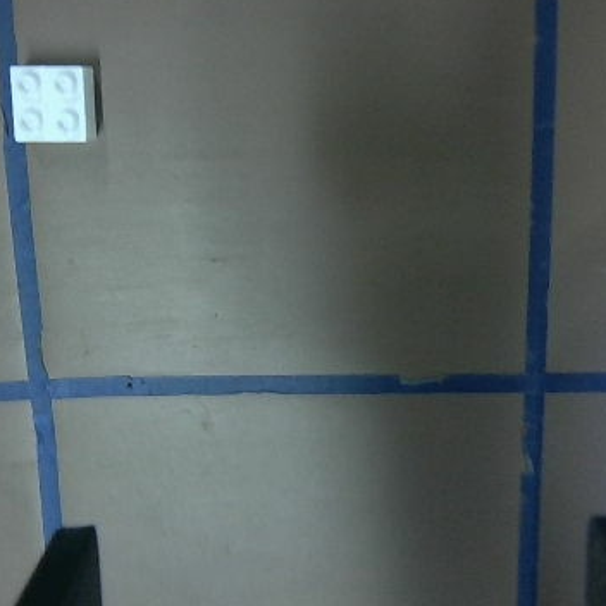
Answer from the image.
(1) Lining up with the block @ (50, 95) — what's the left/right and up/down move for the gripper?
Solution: 11.6 cm left and 10.6 cm up
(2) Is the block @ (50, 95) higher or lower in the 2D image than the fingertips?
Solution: higher
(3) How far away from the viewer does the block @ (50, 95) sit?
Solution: approx. 36.4 cm
